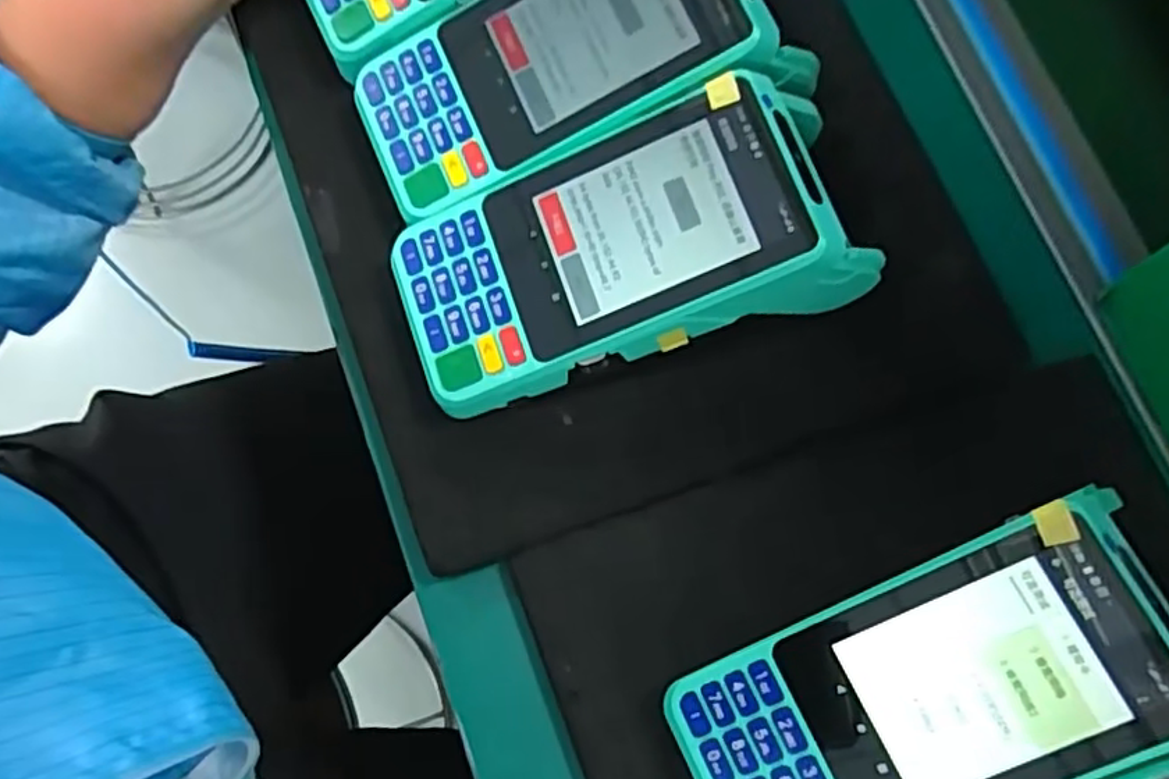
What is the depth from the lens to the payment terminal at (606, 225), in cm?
29.1
